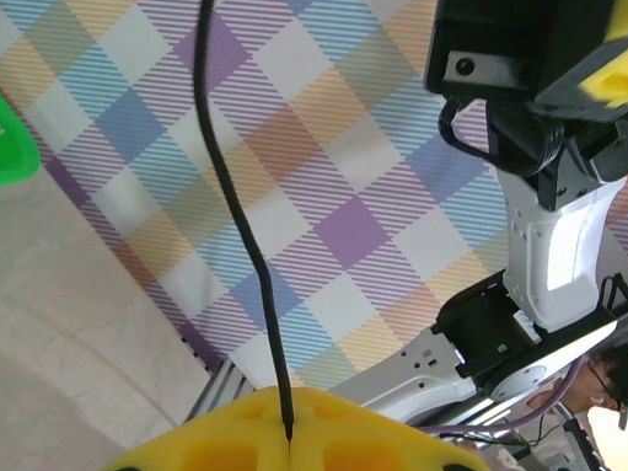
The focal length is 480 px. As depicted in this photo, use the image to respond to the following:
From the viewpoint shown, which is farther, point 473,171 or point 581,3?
point 473,171

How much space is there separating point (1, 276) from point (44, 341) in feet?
0.278

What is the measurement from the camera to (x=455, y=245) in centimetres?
75.7

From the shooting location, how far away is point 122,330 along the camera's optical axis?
2.025ft

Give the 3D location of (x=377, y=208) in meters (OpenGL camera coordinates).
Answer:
(0.098, 0.042, -0.752)

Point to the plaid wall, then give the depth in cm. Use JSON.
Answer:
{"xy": [305, 95], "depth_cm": 72.4}

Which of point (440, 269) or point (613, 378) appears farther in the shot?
point (440, 269)

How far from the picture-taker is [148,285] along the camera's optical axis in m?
0.799

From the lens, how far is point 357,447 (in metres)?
0.072

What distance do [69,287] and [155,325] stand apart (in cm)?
14.7

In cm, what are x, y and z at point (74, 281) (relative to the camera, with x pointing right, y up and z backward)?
(-30.5, -5.8, -59.6)

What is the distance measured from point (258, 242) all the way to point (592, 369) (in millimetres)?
476

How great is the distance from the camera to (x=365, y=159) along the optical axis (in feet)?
2.421

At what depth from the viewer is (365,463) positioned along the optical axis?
0.240 feet

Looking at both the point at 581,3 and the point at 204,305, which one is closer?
the point at 581,3

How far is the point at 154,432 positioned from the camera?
553 mm

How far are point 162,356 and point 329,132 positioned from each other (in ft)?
1.331

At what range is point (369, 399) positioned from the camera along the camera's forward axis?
45.4cm

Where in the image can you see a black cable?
(248,242)
